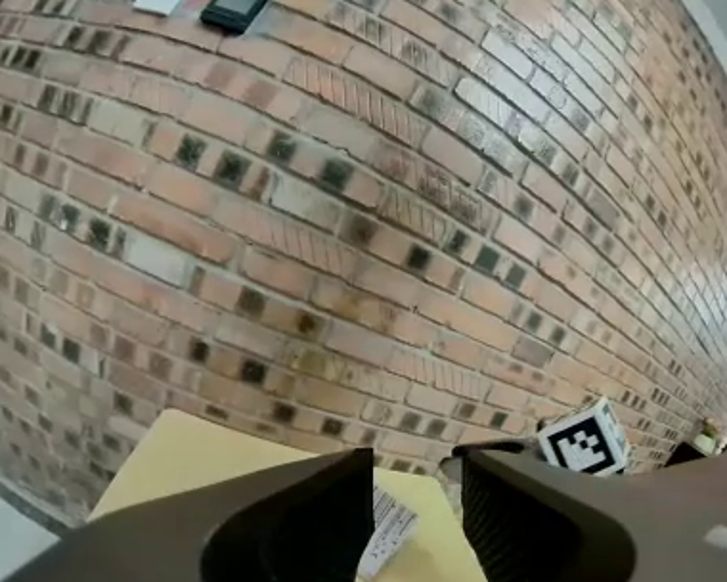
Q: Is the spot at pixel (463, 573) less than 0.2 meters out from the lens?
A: No.
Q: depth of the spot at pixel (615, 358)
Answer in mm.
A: 597 millimeters.
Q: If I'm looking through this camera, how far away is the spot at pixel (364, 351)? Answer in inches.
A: 20.1 inches.
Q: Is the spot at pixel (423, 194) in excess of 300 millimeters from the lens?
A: Yes.
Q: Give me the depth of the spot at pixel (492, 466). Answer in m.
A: 0.071 meters.
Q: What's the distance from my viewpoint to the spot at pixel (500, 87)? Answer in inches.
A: 17.1 inches.
